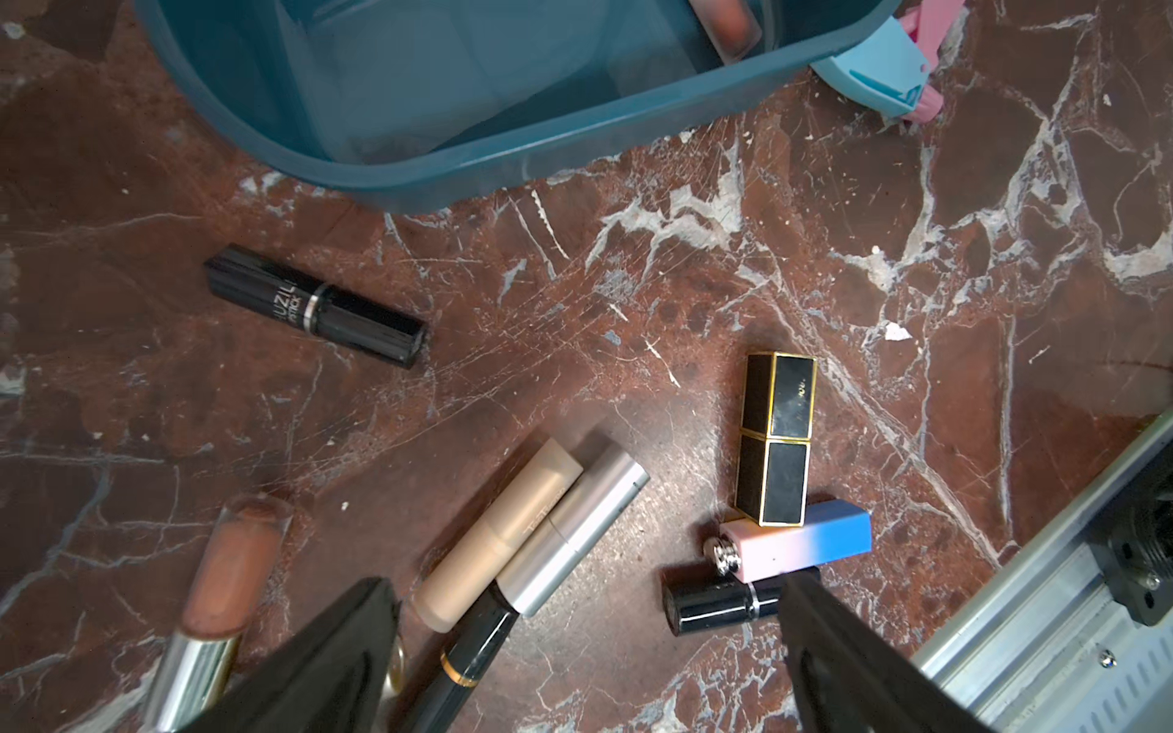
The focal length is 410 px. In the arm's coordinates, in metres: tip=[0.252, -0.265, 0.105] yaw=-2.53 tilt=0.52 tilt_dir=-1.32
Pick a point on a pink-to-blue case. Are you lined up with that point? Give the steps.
Pink-to-blue case: pixel (795, 548)
Spot straight below the gripper: (547, 495)
Error right in the picture ≈ 0.116 m
Error up in the picture ≈ -0.029 m
Picture right, in the arm's axes = (cos(yaw), sin(yaw)) = (cos(-2.53), sin(-2.53)) = (-0.819, -0.574)
Picture up, in the arm's axes = (-sin(yaw), cos(yaw)) = (0.574, -0.819)
Move = error right × picture right + error up × picture up = 0.116 × (-0.819, -0.574) + (-0.029) × (0.574, -0.819) = (-0.112, -0.043) m
Target = tip + move = (0.252, -0.265) + (-0.112, -0.043) = (0.140, -0.308) m
Distance to move = √((-0.112)² + (-0.043)²) = 0.120 m
Lined up (within 0.02 m)? 0.120 ≥ 0.02, so no
